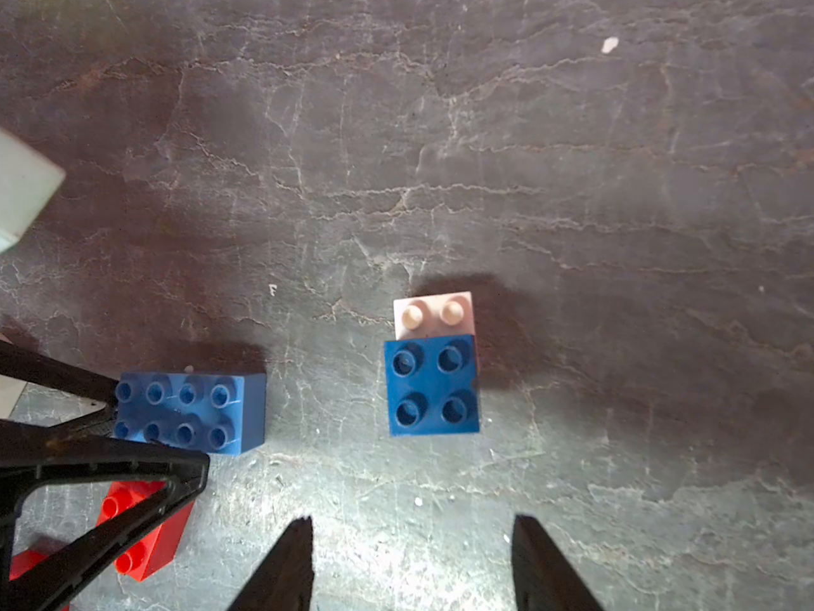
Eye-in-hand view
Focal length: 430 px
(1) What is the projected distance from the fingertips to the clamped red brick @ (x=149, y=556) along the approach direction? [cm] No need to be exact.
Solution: Close to 6 cm.
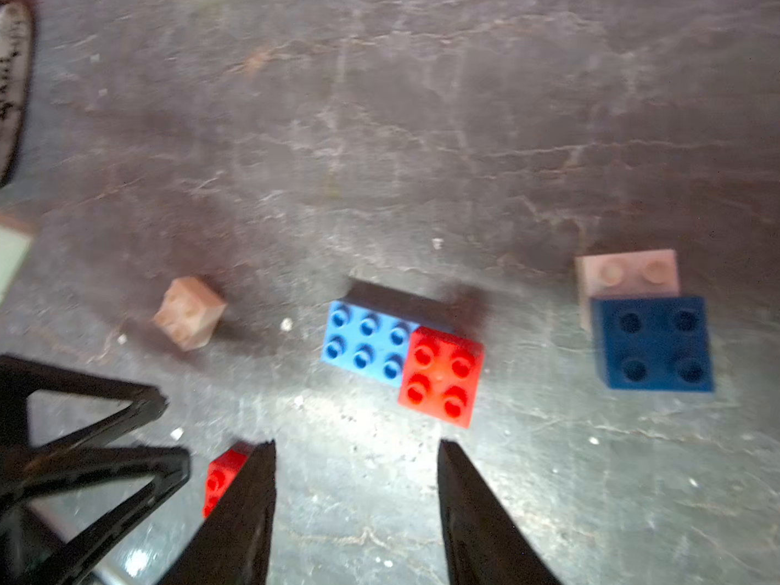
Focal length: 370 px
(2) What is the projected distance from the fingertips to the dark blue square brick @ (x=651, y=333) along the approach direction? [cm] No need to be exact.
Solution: Close to 5 cm.
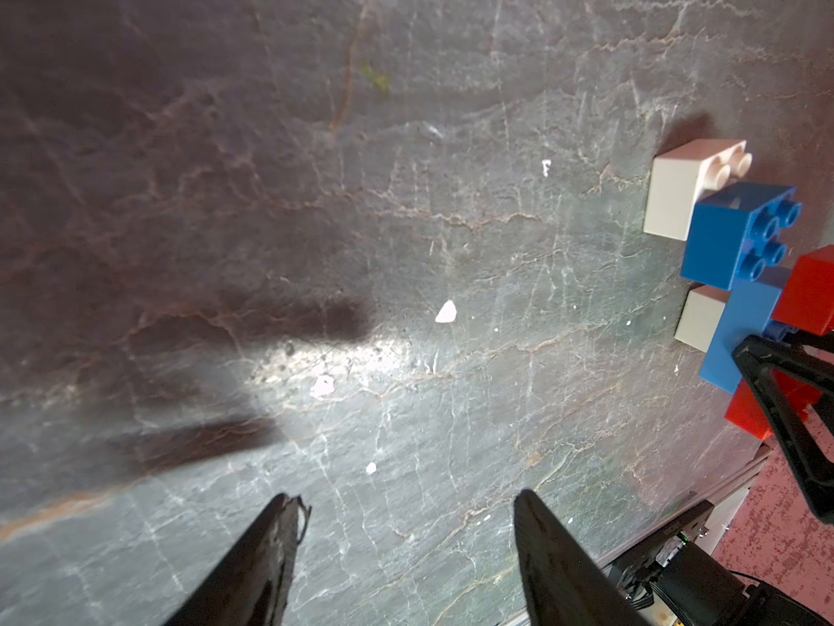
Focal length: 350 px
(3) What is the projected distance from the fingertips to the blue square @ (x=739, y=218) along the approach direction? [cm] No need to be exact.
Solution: Close to 7 cm.
